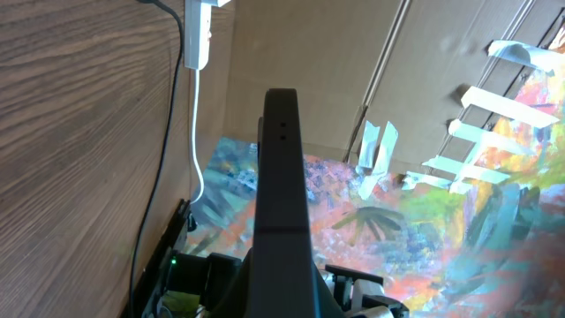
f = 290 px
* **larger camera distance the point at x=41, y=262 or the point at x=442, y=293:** The point at x=442, y=293
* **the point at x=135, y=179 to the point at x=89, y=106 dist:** 0.14 m
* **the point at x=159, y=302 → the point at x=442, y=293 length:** 1.43 m
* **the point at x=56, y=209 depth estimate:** 0.23 m
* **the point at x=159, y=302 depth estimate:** 0.45 m
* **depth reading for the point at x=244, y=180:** 1.09 m
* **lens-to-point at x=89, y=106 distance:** 0.24 m
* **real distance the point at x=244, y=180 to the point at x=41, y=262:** 0.87 m
